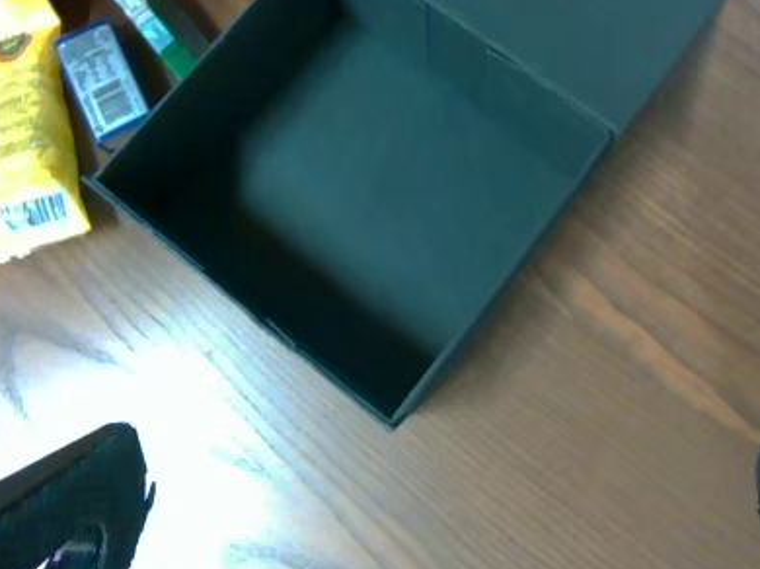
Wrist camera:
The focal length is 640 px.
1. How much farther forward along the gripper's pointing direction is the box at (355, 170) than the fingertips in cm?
30.2 cm
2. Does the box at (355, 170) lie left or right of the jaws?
Left
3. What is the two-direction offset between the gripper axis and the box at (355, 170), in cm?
5.5 cm to the left and 5.3 cm down
